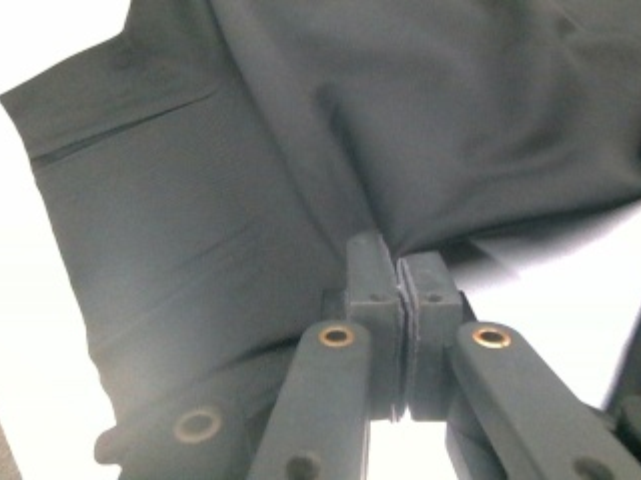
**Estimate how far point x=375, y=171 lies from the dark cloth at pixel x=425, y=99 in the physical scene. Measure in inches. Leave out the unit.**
1.3

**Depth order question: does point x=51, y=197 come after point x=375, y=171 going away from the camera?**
Yes.

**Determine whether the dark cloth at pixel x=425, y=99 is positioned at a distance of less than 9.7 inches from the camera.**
Yes.

